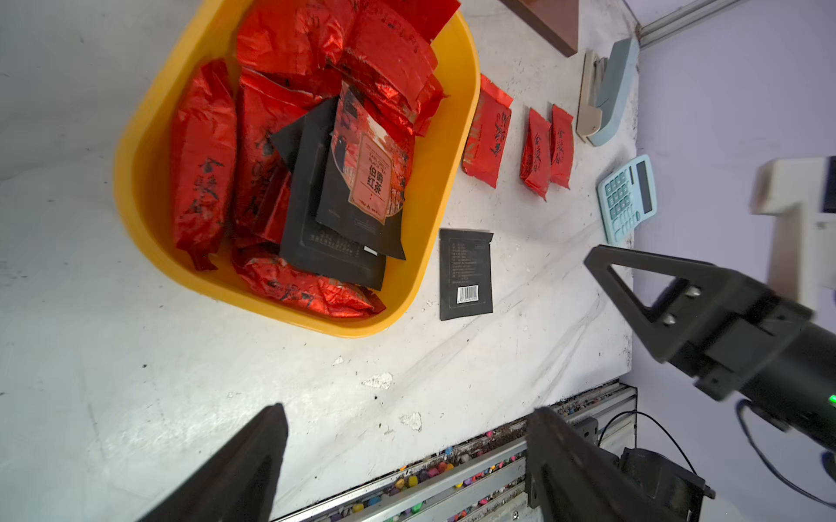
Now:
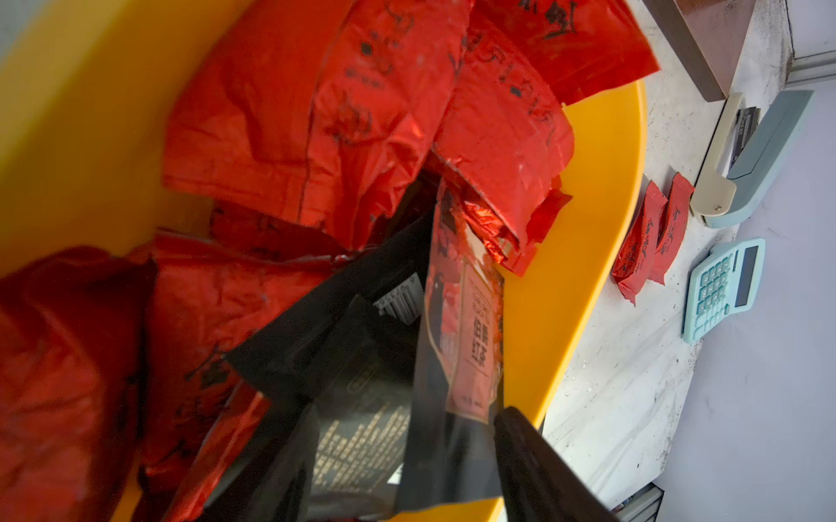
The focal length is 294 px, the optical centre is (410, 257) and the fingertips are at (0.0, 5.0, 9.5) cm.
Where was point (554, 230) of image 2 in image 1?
[440, 112]
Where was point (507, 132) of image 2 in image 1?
[389, 44]
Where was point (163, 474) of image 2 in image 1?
[244, 226]
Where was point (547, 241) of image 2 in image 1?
[436, 118]
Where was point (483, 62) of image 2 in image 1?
[371, 13]
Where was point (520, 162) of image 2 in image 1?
[399, 58]
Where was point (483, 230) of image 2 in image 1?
[388, 103]
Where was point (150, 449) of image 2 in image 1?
[239, 200]
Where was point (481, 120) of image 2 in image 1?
[374, 38]
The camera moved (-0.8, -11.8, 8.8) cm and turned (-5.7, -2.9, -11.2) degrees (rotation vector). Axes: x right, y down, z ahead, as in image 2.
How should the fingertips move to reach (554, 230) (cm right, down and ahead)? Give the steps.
In image 1: (440, 112)
Lens distortion: small, but non-square pixels can throw off triangulation
Depth ≈ 14.7 cm
Right of the camera = (x - centre x) × depth / focal length = (554 - 410) × 14.7 / 294 = 7.2 cm
Down from the camera = (y - centre y) × depth / focal length = (230 - 257) × 14.7 / 294 = -1.3 cm
Offset = (right, down, depth) - fingertips = (7.2, -1.3, 14.7) - (0.0, 5.0, 9.5) = (7.2, -6.3, 5.2) cm
Is that point where the fingertips would close? no
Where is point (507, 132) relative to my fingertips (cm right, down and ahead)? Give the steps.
In image 1: (389, 44)
Lens distortion: small, but non-square pixels can throw off triangulation
Depth ≈ 10.1 cm
Right of the camera ≈ 3.3 cm
Down from the camera ≈ -4.0 cm
Offset = (right, down, depth) - fingertips = (3.3, -4.0, 10.1) - (0.0, 5.0, 9.5) = (3.3, -9.0, 0.6) cm
Is that point where the fingertips would close? no
